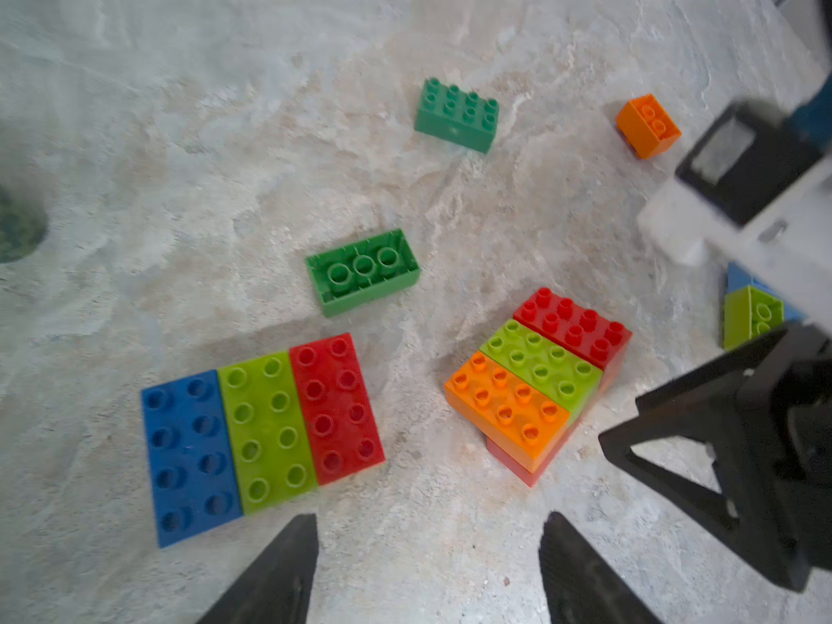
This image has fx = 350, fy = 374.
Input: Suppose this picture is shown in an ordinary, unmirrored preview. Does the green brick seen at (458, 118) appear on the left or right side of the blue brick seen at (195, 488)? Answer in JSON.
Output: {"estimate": "right"}
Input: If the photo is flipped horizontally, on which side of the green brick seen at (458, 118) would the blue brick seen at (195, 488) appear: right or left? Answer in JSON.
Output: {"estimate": "right"}
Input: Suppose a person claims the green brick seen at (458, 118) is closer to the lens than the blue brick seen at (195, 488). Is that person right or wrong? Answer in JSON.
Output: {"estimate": "wrong"}
